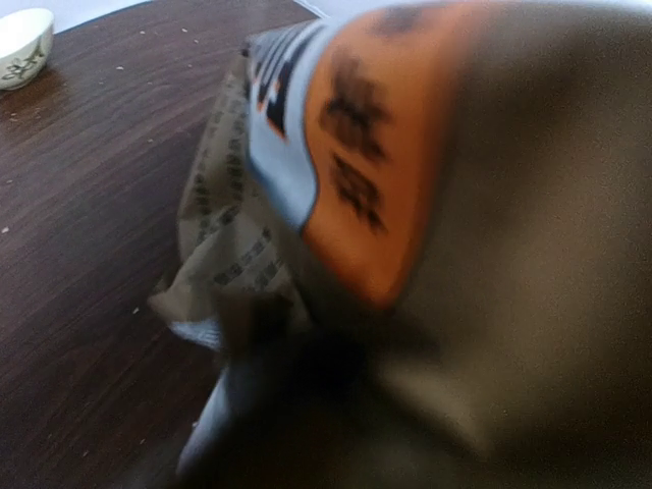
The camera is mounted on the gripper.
1. Which is nearer to the camera, would you say: point (172, 439) or point (126, 199)?
point (172, 439)
2. Which is nearer to the camera, would you say: point (196, 147) or point (118, 215)?
point (118, 215)
3. Which is nearer to the camera, would you say: point (173, 272) or point (182, 137)?
point (173, 272)
4. Find the distance between point (152, 195) and the camera. I need it in inches. Leave out the unit.
10.1
